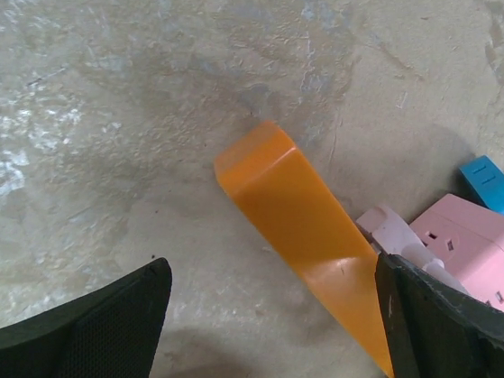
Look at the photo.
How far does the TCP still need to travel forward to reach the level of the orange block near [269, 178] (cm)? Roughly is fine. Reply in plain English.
Along where the gripper points, the separation between its tips and the orange block near [269, 178] is 2 centimetres.
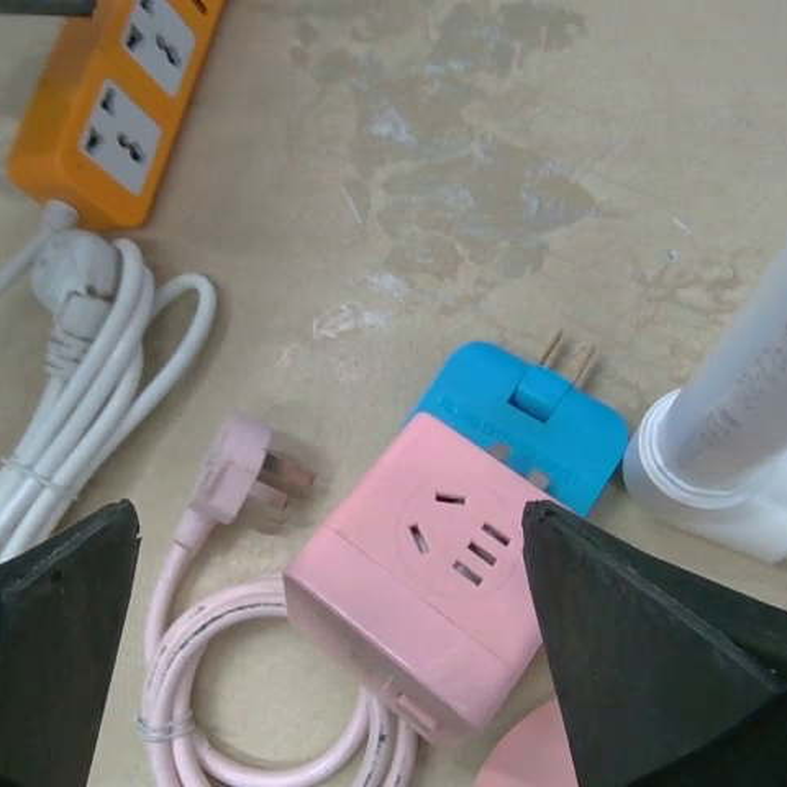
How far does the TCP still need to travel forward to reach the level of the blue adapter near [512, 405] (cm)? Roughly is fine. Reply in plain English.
Along where the gripper points, the separation between its tips and the blue adapter near [512, 405] is 8 centimetres.
